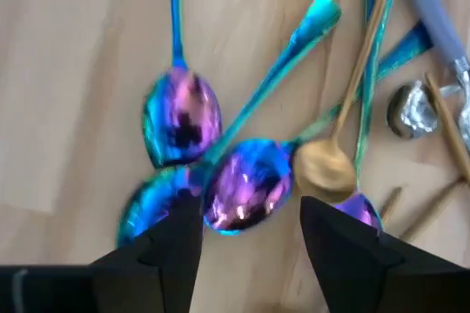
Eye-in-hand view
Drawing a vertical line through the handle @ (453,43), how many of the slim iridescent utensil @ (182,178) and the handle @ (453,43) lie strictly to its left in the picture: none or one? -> one
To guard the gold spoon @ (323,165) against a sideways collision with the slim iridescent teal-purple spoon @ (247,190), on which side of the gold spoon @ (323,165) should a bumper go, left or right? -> left
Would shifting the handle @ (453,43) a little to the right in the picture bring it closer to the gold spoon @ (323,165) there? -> no
